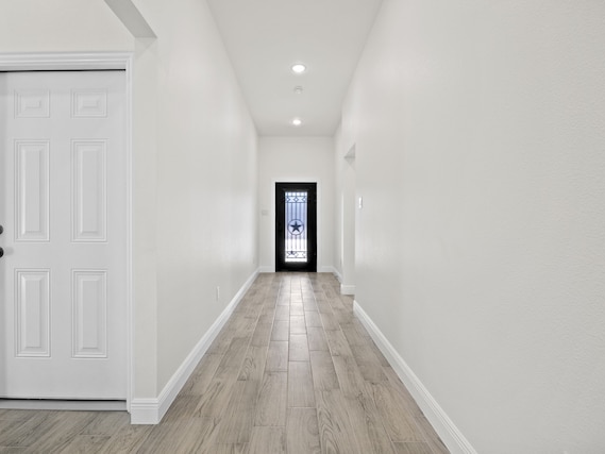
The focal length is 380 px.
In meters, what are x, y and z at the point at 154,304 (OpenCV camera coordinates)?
(-0.77, 0.40, 1.98)

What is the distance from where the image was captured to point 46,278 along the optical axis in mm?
2180

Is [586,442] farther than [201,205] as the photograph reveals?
No

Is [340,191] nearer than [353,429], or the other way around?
[353,429]

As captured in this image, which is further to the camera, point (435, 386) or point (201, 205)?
point (201, 205)

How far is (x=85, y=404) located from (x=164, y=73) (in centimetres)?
191

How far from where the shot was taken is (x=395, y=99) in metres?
2.73

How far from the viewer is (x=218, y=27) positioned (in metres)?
3.55

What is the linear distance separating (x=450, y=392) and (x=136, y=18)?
2275 millimetres

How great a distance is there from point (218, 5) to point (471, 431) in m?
3.44

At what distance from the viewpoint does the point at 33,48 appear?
2076 mm

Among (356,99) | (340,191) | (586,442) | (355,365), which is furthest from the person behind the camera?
(340,191)

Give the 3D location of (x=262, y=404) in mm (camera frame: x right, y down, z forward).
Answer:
(-233, 1018, 2182)

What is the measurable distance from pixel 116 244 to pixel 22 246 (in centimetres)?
55

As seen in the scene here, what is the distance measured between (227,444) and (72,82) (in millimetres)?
2124

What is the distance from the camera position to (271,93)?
17.6 feet

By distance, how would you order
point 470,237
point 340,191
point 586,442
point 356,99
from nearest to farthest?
1. point 586,442
2. point 470,237
3. point 356,99
4. point 340,191

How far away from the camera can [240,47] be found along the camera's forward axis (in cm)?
397

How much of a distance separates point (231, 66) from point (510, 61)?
3715 millimetres

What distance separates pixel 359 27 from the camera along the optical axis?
356 centimetres

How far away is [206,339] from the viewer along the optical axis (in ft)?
10.1

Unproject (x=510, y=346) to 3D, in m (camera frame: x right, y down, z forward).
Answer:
(0.68, 0.39, 1.26)

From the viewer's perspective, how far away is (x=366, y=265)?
388 centimetres
